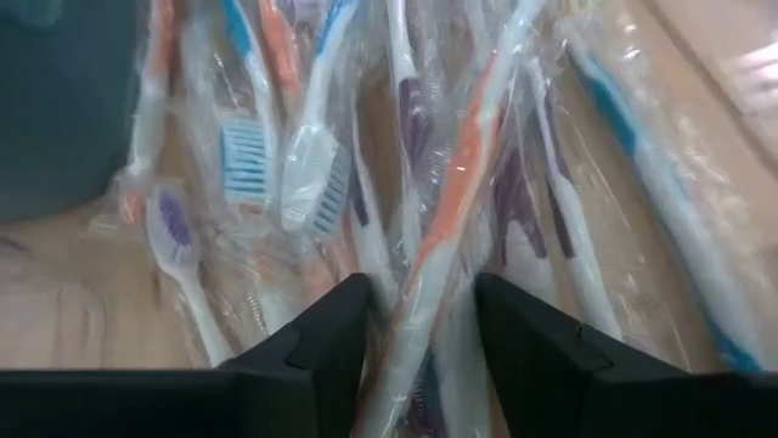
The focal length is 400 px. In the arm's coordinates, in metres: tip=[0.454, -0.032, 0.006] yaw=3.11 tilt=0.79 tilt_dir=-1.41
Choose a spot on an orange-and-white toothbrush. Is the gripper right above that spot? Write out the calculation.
Orange-and-white toothbrush: at (426, 286)
Spot straight below the gripper: (428, 291)
Gap right in the image ≈ 0.000 m
Gap up in the image ≈ 0.000 m
Image right, in the arm's axes = (cos(yaw), sin(yaw)) = (cos(3.11), sin(3.11)) = (-1.000, 0.032)
Image up, in the arm's axes = (-sin(yaw), cos(yaw)) = (-0.032, -1.000)
Move = gap right × image right + gap up × image up = 0.000 × (-1.000, 0.032) + 0.000 × (-0.032, -1.000) = (0.000, 0.000) m
Target = tip + move = (0.454, -0.032) + (0.000, 0.000) = (0.454, -0.032) m
Distance to move = √(0.000² + 0.000²) = 0.000 m
Lined up (within 0.02 m)? 0.000 < 0.02, so yes
